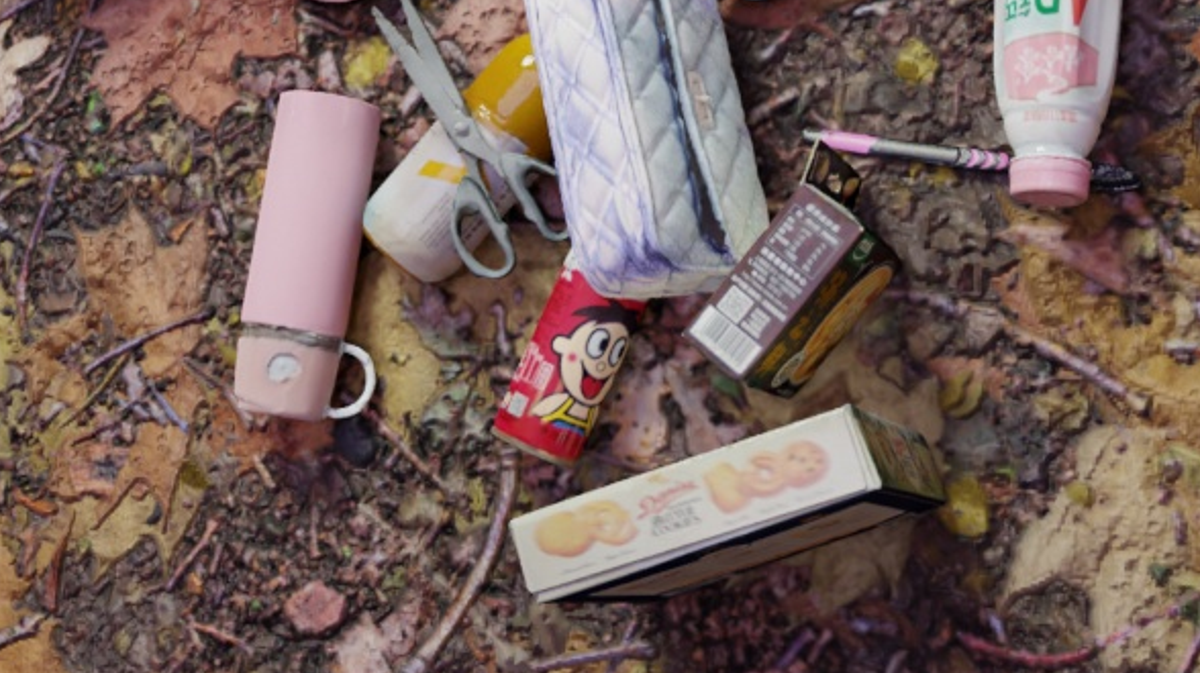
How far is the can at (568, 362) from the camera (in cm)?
107.8
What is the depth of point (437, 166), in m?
1.086
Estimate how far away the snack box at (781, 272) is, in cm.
100.4
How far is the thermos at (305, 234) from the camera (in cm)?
115.4
